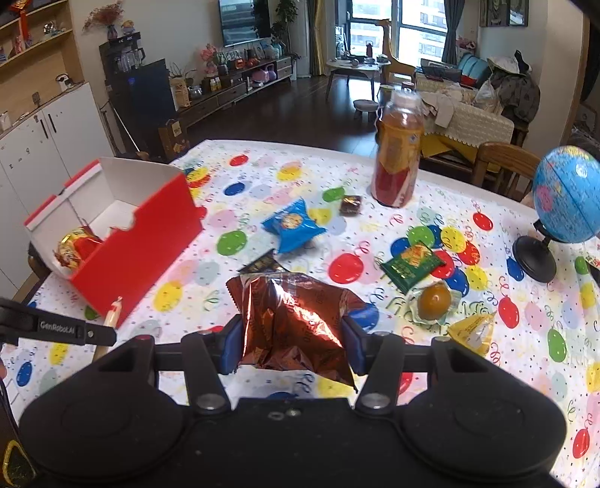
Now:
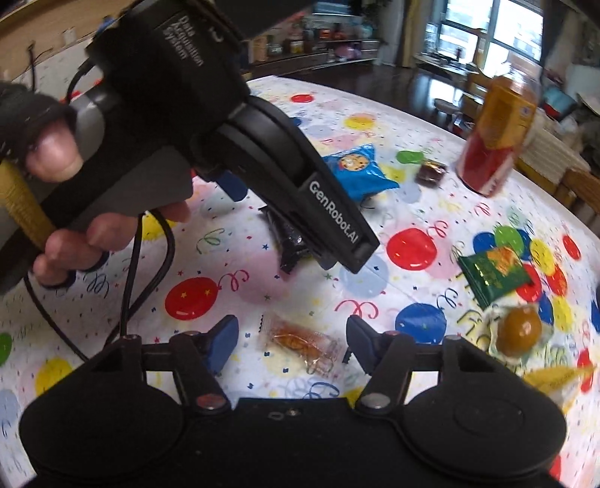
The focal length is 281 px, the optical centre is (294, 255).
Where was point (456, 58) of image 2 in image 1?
[367, 54]
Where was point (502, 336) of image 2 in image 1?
[421, 309]
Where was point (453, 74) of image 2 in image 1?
[367, 72]
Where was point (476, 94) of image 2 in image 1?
[395, 83]
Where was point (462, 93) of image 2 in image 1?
[380, 85]
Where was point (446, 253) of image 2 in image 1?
[371, 264]
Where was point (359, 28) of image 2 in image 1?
[270, 49]
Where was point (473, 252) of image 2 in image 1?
[391, 257]
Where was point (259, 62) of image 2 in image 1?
[184, 107]
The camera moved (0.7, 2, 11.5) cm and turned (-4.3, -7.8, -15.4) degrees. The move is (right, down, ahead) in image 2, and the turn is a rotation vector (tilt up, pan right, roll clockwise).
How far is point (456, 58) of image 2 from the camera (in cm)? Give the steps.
Match in image 1: (367, 54)
Lens distortion: too large to triangulate
Depth ≈ 249.3 cm
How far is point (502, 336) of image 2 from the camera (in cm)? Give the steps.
Match in image 1: (421, 309)
Lens distortion: too large to triangulate
Depth ≈ 16.1 cm
